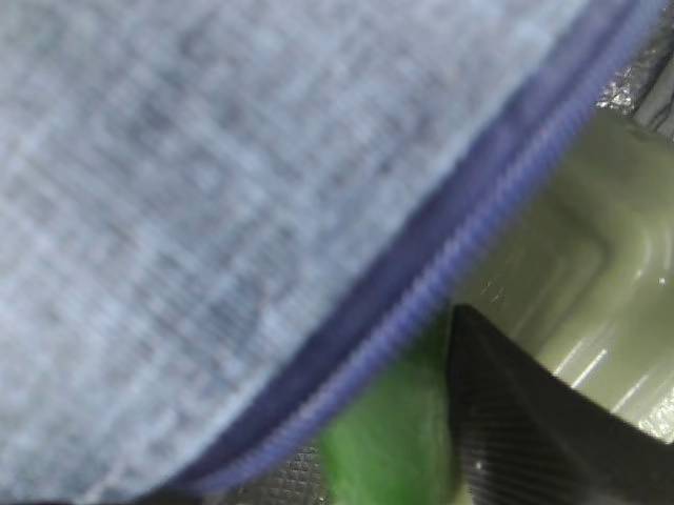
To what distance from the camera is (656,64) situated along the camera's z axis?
198 mm

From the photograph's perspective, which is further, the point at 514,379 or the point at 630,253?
the point at 630,253

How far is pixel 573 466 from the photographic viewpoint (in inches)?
2.45

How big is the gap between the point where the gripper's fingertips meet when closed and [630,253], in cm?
7.8

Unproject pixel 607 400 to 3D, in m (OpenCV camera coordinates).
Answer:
(0.068, 0.043, 0.133)

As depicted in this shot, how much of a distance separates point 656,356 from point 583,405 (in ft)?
0.216

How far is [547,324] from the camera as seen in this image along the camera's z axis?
14.5 cm

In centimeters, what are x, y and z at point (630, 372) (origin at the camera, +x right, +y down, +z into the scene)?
(7.3, 3.5, 13.1)

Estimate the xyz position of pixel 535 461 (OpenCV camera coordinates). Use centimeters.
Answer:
(2.6, 3.1, 7.0)

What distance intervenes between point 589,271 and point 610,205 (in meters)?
0.019

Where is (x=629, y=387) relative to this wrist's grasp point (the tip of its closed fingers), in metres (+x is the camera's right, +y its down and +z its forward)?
(0.074, 0.013, 0.010)

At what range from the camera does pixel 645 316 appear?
0.130 m

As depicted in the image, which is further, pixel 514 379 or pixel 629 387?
pixel 629 387

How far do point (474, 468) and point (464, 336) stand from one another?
0.081 feet

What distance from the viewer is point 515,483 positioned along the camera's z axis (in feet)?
0.256

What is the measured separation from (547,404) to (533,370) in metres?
0.011

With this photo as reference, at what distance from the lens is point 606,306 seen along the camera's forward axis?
134mm

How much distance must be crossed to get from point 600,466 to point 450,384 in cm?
5.0

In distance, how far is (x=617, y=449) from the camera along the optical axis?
0.217 feet

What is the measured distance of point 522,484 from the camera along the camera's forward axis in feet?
0.246

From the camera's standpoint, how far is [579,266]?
0.466 feet

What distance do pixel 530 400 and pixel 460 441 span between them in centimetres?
3.2
